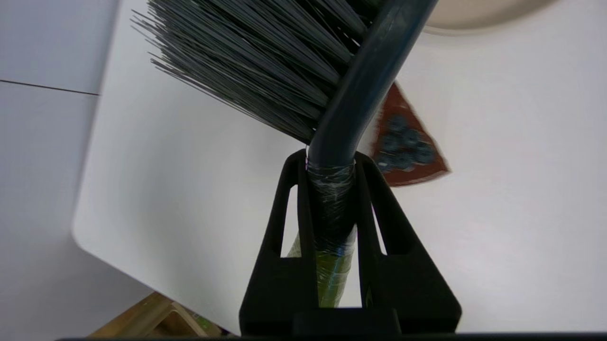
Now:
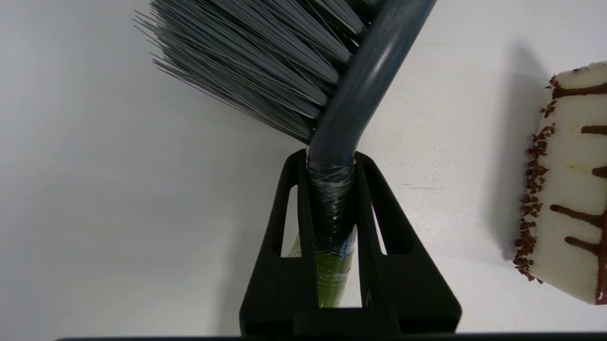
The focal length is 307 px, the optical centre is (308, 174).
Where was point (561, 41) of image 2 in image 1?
[411, 69]
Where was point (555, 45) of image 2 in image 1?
[407, 70]
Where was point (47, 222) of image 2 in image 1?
[168, 119]
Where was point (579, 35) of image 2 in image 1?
[421, 67]
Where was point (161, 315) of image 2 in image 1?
[202, 171]
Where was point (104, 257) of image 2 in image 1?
[185, 139]
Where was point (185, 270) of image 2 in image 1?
[216, 152]
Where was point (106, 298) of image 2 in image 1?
[182, 158]
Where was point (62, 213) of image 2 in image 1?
[174, 116]
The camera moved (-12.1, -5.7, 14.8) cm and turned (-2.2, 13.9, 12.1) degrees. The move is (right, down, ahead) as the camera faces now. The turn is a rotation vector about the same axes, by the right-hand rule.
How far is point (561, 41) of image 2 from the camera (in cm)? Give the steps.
In image 1: (411, 69)
Lens distortion: small
Corrected for the turn = (411, 69) rotated by (2.2, -13.9, -12.1) degrees = (310, 49)
Shift in x = 310 - 561 = -251 px
Pixels from centre = 310 - 308 = 2 px
Depth = (focal length × move right - pixels from centre × move ahead) / shift = (307 × (-12.1) - 2 × 14.8) / (-251) = (-3714.7 - 29.6) / (-251) = -3744.3 / (-251) = 14.9 cm
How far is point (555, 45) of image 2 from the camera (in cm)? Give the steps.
In image 1: (407, 70)
Lens distortion: small
Corrected for the turn = (407, 70) rotated by (2.2, -13.9, -12.1) degrees = (306, 51)
Shift in x = 306 - 555 = -249 px
Pixels from centre = 306 - 308 = -2 px
Depth = (focal length × move right - pixels from centre × move ahead) / shift = (307 × (-12.1) - (-2) × 14.8) / (-249) = (-3714.7 - (-29.6)) / (-249) = -3685.1 / (-249) = 14.8 cm
